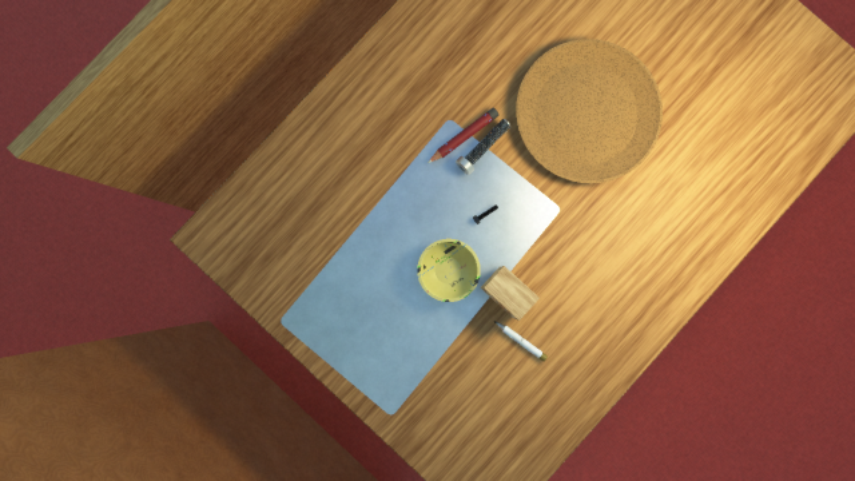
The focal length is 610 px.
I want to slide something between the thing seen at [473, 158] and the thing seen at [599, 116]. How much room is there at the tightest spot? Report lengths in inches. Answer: 0.5
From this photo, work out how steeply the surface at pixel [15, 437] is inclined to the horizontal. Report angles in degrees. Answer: 90
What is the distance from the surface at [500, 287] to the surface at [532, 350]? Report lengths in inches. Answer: 5.0
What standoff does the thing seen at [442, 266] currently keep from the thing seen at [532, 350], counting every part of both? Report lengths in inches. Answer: 2.5
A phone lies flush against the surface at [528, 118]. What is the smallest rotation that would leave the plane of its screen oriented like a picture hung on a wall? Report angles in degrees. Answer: 59
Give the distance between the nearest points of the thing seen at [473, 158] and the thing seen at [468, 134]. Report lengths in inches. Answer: 0.4
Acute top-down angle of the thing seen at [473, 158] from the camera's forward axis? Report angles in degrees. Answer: 42
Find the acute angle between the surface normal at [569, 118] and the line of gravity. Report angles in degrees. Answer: 0
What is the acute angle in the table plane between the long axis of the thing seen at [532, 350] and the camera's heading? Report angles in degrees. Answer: 56
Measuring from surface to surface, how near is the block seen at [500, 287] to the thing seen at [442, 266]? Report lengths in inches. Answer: 0.4
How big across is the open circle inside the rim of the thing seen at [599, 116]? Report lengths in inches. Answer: 8.9
